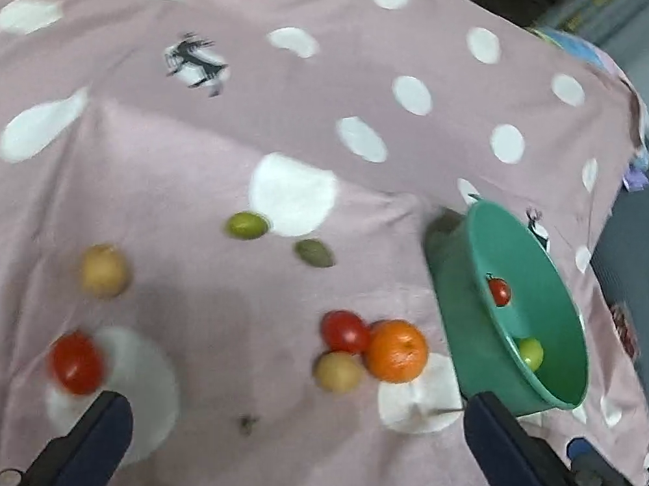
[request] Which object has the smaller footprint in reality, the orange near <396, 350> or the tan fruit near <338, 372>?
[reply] The tan fruit
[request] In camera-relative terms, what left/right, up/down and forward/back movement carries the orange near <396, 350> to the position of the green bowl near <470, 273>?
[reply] 6.1 cm to the right, 5.1 cm up, 2.1 cm forward
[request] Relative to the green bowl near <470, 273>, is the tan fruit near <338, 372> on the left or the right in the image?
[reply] Left
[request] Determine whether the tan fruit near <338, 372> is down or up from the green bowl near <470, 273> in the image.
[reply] Down
